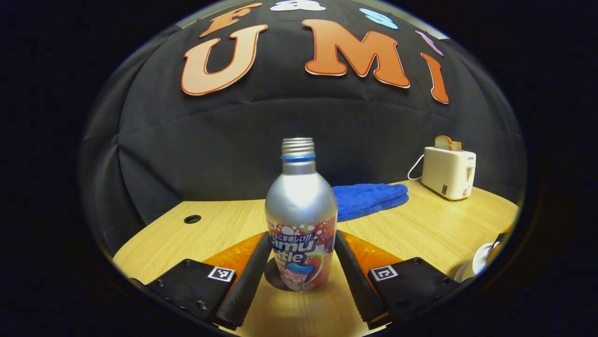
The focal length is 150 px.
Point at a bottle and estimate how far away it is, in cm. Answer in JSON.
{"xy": [301, 220], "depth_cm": 9.1}
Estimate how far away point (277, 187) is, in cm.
10.4
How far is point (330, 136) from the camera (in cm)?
37.6
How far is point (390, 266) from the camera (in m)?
0.06
